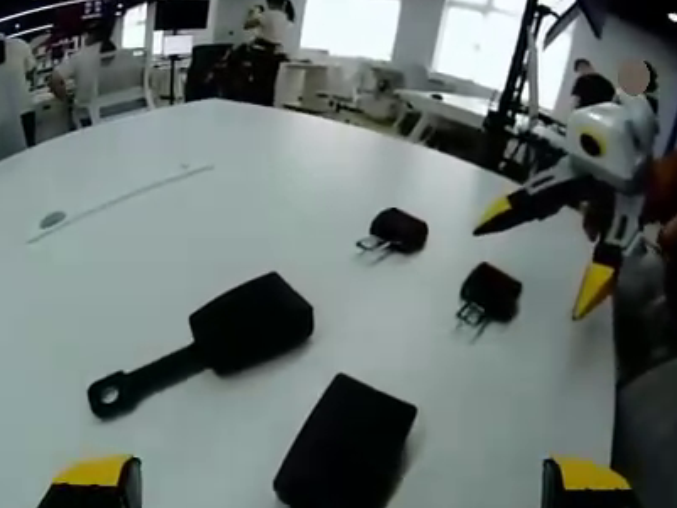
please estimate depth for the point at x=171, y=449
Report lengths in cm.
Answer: 15.7 cm.
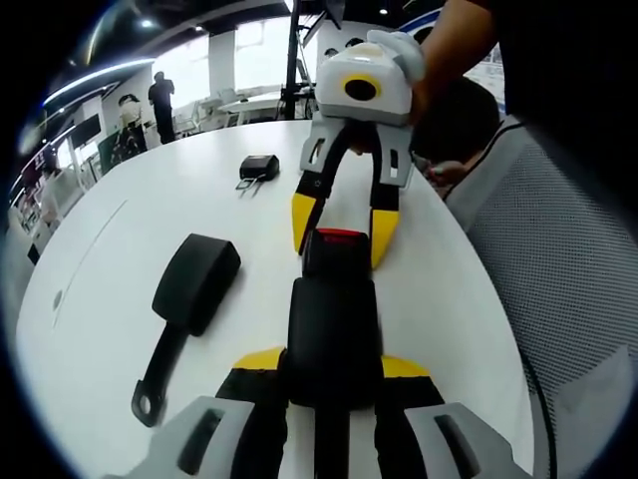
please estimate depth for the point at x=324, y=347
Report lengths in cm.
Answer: 9.7 cm.
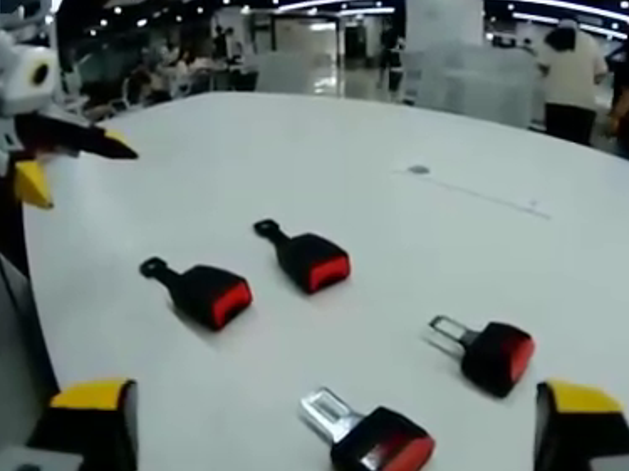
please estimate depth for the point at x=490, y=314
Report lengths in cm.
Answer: 29.3 cm.
